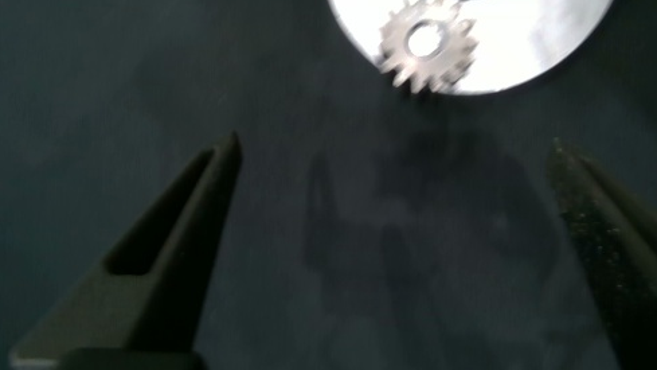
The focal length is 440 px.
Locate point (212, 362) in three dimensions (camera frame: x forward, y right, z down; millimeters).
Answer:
(246, -62, 96)

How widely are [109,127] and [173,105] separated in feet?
0.129

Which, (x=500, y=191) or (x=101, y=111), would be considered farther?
(x=101, y=111)

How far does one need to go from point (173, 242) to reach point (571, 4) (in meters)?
0.197

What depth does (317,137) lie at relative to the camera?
22.5cm

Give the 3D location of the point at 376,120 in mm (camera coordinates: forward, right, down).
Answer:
(219, 25, -33)

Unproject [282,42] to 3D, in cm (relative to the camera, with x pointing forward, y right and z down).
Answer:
(22.3, -2.3, -7.4)

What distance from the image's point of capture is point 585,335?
0.212 metres

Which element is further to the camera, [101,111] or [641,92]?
[101,111]

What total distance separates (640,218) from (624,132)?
5.50 inches

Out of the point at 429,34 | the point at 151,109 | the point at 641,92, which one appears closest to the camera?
the point at 429,34

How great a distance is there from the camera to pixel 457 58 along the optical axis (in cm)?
17.4

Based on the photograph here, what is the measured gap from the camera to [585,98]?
202 mm

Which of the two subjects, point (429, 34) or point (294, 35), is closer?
point (429, 34)

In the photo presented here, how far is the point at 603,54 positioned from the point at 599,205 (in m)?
0.145

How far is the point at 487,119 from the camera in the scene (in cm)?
21.1

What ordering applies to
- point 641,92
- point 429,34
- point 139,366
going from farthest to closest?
point 641,92, point 429,34, point 139,366

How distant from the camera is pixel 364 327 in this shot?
9.07 inches

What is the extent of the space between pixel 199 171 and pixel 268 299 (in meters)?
0.144

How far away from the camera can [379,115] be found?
21.9 centimetres

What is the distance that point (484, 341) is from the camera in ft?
0.725

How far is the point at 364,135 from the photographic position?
8.69 inches

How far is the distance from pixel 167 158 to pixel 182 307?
16.7cm
